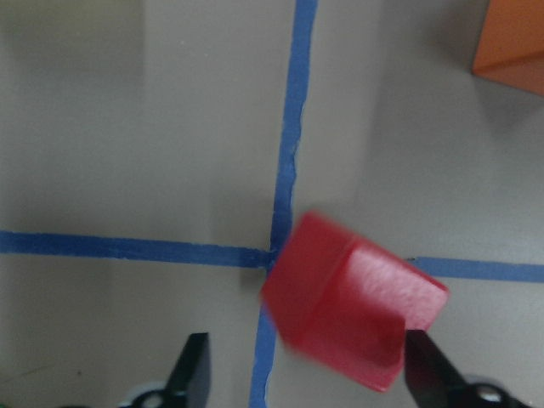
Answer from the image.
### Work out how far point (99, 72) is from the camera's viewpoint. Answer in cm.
16.9 centimetres.

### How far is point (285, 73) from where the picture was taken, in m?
0.179 metres.

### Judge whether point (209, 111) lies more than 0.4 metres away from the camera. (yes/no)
No.

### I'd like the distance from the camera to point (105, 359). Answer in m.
0.189 metres.

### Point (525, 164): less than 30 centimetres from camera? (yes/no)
Yes.

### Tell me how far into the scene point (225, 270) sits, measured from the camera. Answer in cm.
18.9 centimetres.

